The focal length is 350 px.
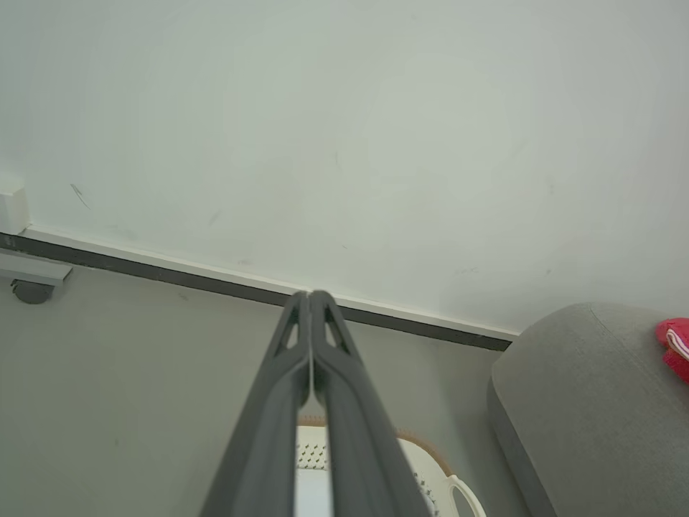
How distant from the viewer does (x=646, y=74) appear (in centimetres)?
63.8

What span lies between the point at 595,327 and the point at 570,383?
3.81 inches

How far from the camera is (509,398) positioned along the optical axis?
65.2 centimetres

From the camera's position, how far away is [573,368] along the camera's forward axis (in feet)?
1.838

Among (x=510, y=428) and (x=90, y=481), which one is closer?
(x=90, y=481)

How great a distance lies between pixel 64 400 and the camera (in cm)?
47.5

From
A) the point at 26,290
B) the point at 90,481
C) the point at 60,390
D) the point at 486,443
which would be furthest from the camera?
the point at 486,443

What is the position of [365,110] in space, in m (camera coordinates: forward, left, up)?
(0.616, -0.035, 0.252)

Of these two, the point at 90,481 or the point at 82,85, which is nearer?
the point at 90,481

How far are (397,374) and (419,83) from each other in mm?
572

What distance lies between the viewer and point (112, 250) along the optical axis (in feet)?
2.239

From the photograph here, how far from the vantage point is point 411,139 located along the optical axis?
653mm

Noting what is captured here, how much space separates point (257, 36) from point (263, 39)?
0.033 ft

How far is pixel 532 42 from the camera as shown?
1.942 ft

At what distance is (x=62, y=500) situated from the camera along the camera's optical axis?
380 millimetres

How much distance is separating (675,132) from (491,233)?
364 mm

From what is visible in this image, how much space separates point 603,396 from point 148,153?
2.674 ft

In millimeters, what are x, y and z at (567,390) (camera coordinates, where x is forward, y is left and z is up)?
(557, -338, -201)

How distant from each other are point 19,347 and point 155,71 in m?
0.511

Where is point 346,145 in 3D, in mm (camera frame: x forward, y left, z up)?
(644, -2, 203)

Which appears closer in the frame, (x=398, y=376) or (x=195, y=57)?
(x=195, y=57)

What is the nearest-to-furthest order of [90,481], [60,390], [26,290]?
[90,481] → [60,390] → [26,290]

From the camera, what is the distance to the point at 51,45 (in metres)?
0.494
